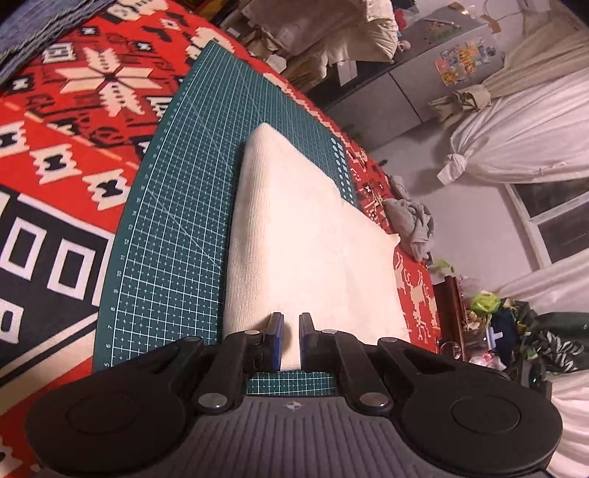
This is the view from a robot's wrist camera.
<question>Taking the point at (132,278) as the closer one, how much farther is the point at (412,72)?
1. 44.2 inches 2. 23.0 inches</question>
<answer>1. 44.2 inches</answer>
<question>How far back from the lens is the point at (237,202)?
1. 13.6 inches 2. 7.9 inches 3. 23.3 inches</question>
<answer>2. 7.9 inches</answer>
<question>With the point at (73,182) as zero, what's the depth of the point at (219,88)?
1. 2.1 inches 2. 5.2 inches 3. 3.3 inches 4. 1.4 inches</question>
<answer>2. 5.2 inches</answer>
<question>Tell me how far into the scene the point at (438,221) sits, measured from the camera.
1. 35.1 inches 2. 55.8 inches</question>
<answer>2. 55.8 inches</answer>
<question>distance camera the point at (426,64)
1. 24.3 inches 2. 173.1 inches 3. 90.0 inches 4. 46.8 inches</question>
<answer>4. 46.8 inches</answer>
